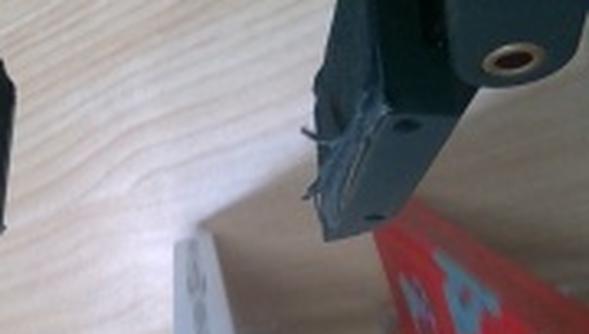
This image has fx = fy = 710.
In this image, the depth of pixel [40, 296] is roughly 317 mm.
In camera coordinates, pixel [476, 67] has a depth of 72 mm.
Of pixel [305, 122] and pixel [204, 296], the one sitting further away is pixel [305, 122].
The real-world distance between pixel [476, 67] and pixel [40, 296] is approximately 288 mm.
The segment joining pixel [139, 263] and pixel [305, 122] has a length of 98 mm.
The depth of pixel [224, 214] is 274 mm.
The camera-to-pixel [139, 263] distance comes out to 294 mm.
